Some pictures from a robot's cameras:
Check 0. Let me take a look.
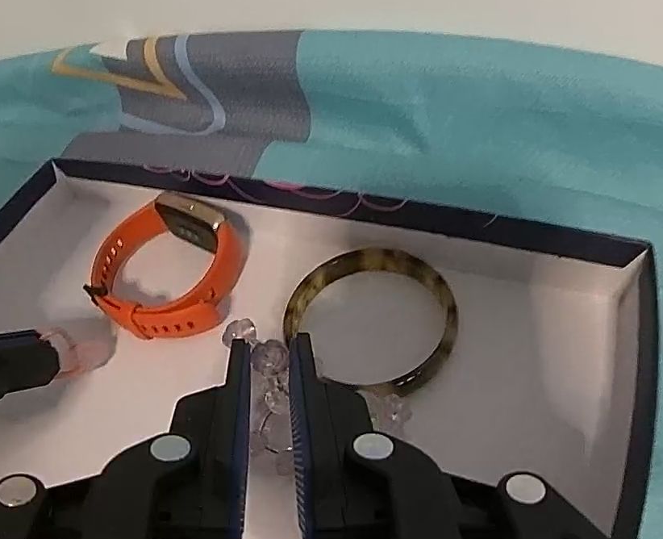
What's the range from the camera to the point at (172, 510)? About 6.8 cm
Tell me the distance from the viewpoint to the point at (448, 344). About 15.9 cm
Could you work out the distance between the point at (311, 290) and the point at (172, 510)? About 12.3 cm
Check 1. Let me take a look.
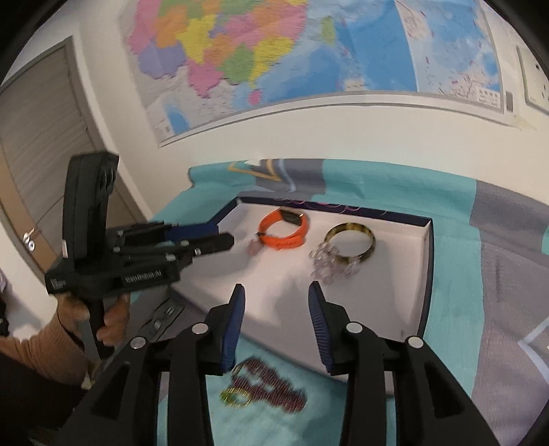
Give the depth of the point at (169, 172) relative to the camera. About 73.3 cm
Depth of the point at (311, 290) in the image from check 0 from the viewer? About 18.6 cm
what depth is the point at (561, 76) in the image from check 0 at About 19.9 cm
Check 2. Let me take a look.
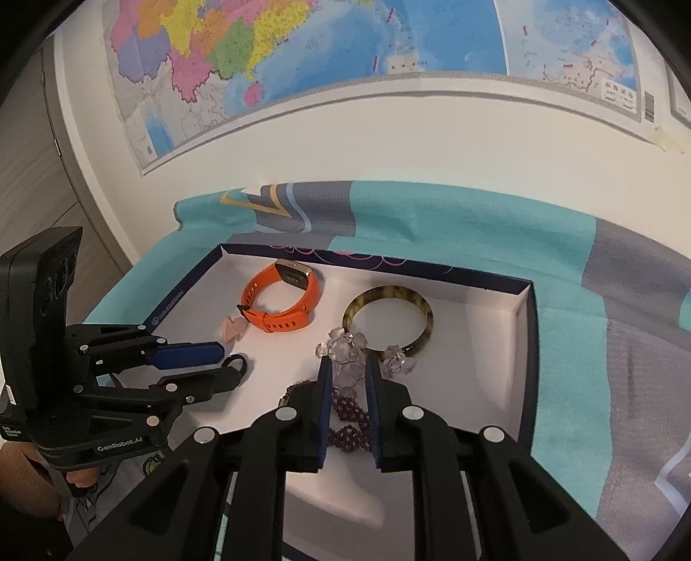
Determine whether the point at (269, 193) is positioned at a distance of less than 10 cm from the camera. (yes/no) No
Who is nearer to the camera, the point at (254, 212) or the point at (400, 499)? The point at (400, 499)
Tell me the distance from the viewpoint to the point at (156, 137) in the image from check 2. About 36.5 cm
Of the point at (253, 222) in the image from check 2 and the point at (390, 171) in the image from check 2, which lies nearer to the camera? The point at (390, 171) in the image from check 2
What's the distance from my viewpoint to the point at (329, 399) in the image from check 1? About 12.3 cm
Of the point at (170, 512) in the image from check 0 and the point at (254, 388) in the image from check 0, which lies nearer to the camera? The point at (170, 512) in the image from check 0
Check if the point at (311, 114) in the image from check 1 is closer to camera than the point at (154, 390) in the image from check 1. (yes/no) No
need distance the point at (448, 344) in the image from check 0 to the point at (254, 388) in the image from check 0 About 6.5 cm
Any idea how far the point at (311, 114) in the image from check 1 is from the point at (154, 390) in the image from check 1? About 36.8 cm
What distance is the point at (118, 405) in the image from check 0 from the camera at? About 17.2 cm
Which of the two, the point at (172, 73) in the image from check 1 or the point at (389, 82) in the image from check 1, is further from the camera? The point at (172, 73) in the image from check 1
